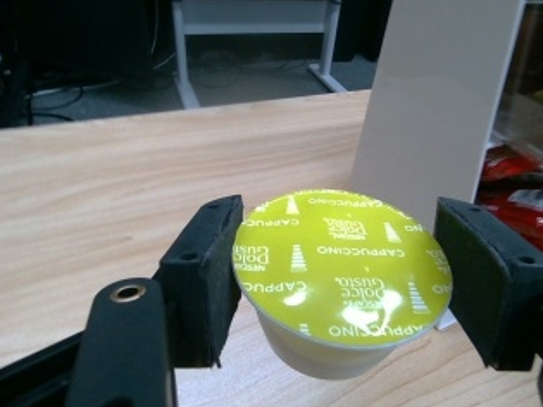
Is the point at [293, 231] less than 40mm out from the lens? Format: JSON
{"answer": false}

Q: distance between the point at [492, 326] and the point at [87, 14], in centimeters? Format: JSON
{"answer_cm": 167.7}

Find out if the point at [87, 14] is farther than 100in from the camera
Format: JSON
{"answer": false}

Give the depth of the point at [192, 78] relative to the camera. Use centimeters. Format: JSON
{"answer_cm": 186.9}

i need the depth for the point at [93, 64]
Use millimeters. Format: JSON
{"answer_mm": 1557}

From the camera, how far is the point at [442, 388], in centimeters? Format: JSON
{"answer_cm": 21.6}

